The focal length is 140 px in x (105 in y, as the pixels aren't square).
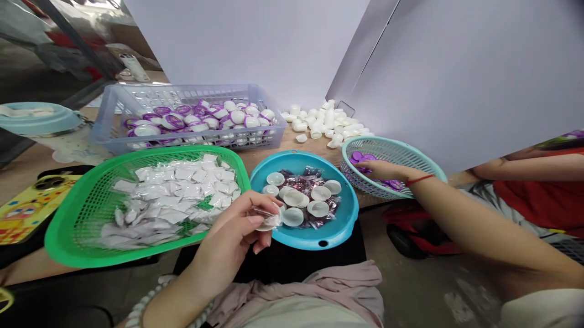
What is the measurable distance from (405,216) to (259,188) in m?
1.276

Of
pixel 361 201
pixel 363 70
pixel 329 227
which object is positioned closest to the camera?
pixel 329 227

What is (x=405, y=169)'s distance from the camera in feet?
1.050

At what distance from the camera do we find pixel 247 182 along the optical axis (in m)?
0.292

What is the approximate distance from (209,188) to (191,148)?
5.24 inches

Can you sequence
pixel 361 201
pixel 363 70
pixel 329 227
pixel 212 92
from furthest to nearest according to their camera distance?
pixel 363 70 > pixel 212 92 > pixel 361 201 > pixel 329 227

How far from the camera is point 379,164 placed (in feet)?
1.225

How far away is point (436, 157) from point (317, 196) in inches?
67.31

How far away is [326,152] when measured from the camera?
0.547 meters

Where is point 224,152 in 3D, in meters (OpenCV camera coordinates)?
(-0.161, -0.042, 0.350)

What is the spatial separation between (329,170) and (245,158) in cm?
28.1

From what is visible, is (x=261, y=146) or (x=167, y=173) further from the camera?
(x=261, y=146)

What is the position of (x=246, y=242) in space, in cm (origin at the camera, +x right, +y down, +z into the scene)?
(-5.7, 13.1, 18.4)

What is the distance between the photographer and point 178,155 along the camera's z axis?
0.342m

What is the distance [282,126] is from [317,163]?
177 mm

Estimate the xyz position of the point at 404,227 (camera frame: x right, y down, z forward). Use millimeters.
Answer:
(846, 612, 1063)

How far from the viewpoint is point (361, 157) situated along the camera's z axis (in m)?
0.537

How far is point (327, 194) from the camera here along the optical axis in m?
0.342

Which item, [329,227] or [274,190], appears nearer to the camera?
[329,227]

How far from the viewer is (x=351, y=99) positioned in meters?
0.797

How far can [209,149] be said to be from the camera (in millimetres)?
351

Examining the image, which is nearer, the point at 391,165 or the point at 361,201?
the point at 391,165

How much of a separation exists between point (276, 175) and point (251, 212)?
208 mm
